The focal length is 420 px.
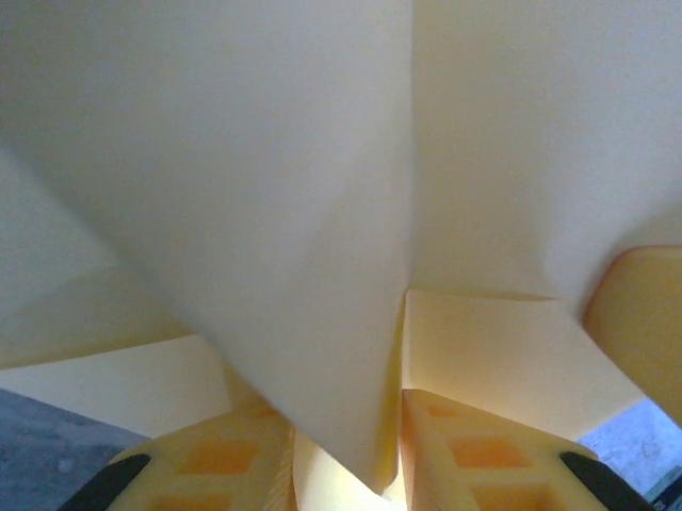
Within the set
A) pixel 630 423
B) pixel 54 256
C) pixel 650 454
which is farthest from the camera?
pixel 650 454

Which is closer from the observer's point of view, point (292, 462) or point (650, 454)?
point (292, 462)

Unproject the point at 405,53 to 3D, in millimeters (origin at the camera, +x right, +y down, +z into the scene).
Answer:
(9, -30, 61)

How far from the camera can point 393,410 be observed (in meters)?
0.086

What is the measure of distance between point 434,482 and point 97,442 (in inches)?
2.34

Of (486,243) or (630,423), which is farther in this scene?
(630,423)

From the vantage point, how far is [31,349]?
0.062 meters

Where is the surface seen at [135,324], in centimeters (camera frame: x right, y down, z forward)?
(-3.4, 1.1, 6.7)

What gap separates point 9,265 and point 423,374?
7.4 centimetres

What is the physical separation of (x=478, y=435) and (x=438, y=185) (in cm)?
4.2

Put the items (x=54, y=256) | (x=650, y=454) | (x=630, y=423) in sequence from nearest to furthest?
(x=54, y=256), (x=630, y=423), (x=650, y=454)

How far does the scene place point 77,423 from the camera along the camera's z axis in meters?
0.072

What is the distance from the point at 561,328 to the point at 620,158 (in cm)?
3.2

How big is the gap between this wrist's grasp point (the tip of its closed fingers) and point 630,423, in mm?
251

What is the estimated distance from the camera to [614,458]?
0.261 m

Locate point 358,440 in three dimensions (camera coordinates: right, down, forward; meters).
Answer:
(0.002, 0.035, 0.080)

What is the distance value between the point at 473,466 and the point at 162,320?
5.4cm

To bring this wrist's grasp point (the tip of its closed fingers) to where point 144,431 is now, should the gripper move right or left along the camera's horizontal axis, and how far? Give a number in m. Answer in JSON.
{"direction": "left", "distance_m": 0.039}

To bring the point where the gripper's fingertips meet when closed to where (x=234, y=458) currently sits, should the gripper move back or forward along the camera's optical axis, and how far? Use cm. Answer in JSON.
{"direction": "back", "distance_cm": 2.9}

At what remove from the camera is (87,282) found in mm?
62

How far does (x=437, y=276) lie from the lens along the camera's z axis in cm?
7.6

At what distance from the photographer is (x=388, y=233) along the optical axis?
72 millimetres

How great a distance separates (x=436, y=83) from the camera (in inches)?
2.46

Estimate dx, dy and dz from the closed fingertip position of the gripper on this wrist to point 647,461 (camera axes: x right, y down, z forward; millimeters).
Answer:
(226, 120, 219)

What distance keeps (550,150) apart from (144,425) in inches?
3.33

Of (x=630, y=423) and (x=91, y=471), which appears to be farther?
(x=630, y=423)

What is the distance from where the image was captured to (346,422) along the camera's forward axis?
77mm
